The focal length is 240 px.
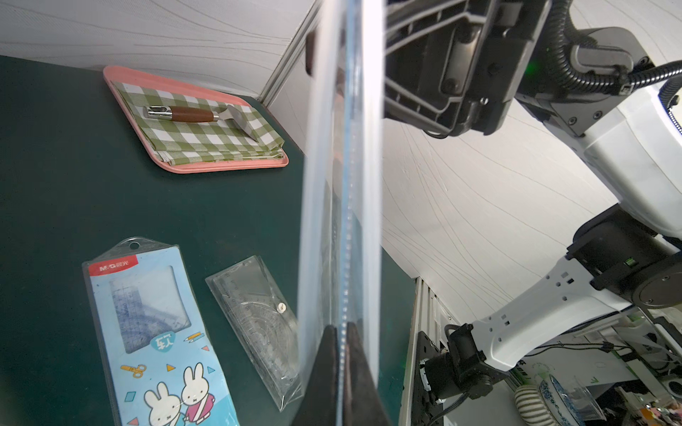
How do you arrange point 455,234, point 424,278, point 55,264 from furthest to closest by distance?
point 424,278 > point 455,234 > point 55,264

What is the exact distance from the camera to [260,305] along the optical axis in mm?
332

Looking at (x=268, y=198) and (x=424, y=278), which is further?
(x=424, y=278)

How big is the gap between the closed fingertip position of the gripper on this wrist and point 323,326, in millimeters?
15

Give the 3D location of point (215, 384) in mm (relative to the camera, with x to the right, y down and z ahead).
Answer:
(-122, 169, 240)

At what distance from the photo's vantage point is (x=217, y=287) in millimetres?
309

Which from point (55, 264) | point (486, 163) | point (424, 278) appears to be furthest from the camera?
point (424, 278)

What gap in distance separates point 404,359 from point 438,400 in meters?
0.083

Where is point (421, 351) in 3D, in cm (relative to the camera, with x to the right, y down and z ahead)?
(18.3, 29.5, 51.6)

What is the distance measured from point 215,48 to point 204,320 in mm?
534

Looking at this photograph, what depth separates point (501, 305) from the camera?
0.690m

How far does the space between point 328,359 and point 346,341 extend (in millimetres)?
12

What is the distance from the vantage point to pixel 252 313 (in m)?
0.318

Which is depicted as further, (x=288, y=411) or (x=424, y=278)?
(x=424, y=278)

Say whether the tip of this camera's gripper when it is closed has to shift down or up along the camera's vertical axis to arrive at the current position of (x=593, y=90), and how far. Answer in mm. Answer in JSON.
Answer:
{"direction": "up", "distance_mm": 128}

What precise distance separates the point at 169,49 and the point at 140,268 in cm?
41.7

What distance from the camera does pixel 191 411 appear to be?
0.718 ft

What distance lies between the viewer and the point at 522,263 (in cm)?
64.0

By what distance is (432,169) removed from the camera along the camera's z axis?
2.150 ft

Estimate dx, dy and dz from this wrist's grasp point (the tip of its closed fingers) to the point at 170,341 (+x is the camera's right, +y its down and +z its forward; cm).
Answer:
(-16.7, 7.7, 14.4)

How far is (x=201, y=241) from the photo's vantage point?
1.094 feet

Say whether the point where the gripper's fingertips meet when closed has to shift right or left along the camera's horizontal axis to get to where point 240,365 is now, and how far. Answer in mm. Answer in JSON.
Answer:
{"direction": "left", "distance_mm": 111}

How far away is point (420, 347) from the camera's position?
52.2 centimetres

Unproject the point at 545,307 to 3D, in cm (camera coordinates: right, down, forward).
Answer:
(30.1, 13.8, 34.5)

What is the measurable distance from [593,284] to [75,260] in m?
0.596

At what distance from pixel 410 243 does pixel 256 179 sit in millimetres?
487

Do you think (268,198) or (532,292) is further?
(268,198)
